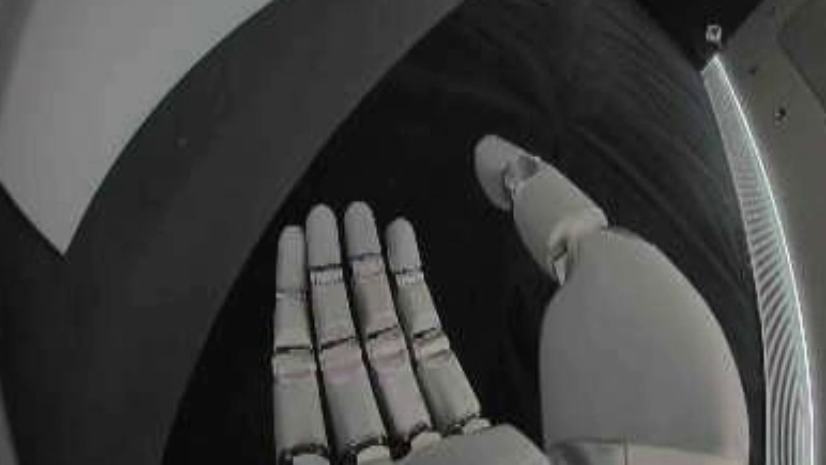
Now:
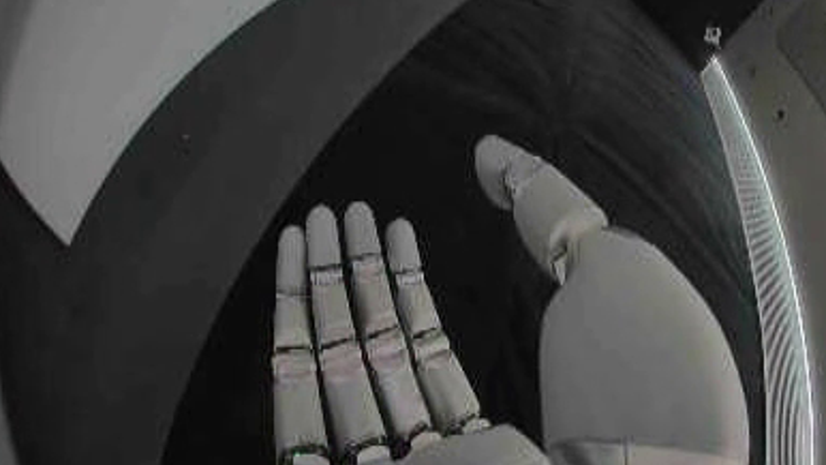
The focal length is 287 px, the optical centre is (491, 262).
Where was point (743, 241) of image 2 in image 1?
[744, 238]
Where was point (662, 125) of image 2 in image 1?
[662, 124]
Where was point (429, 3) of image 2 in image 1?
[428, 1]
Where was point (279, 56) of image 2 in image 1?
[277, 56]
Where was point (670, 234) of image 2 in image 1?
[671, 233]
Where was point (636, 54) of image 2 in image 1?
[637, 53]
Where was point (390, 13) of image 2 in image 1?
[389, 12]
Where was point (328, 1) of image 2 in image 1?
[326, 0]
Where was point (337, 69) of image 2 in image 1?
[335, 69]
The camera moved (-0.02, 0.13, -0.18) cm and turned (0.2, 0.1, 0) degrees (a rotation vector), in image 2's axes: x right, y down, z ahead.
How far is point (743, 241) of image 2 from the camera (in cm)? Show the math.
Same point in image 1: (744, 238)
Lens distortion: too large to triangulate
Estimated depth ~ 141.4 cm
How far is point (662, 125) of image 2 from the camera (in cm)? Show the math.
Same point in image 1: (662, 124)
Lens distortion: too large to triangulate
Estimated depth ~ 136.5 cm
